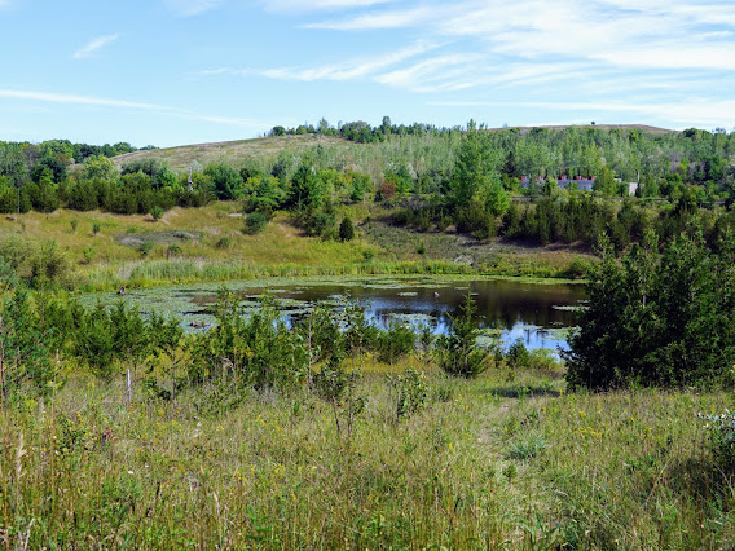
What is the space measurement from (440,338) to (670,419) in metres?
8.58

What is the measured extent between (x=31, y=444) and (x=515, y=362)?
1390 centimetres

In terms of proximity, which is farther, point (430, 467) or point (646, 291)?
point (646, 291)

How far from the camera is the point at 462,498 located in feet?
9.61

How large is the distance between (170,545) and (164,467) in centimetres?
113

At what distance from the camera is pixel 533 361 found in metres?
16.0

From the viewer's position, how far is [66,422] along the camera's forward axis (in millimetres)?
3323

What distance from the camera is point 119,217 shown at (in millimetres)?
43745

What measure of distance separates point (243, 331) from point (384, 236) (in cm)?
3692

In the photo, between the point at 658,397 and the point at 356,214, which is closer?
the point at 658,397

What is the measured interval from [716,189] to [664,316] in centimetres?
6200

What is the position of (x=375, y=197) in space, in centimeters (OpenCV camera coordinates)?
(80, -732, 5647)

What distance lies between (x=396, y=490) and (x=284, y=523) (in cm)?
72

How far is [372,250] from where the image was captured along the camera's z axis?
42382mm

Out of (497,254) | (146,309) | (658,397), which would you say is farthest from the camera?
(497,254)

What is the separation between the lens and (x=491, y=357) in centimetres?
1536

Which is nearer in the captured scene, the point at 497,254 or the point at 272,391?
the point at 272,391

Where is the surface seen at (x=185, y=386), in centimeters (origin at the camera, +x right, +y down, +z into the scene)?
(-263, 160, 882)

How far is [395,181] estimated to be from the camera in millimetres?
66628

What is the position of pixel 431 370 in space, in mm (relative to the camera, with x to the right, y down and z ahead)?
(1383, 2048, 12975)

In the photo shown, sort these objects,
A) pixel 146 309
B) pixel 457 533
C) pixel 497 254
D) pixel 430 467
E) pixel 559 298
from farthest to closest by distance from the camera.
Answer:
1. pixel 497 254
2. pixel 559 298
3. pixel 146 309
4. pixel 430 467
5. pixel 457 533

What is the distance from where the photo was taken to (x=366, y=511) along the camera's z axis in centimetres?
274

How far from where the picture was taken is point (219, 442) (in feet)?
15.2
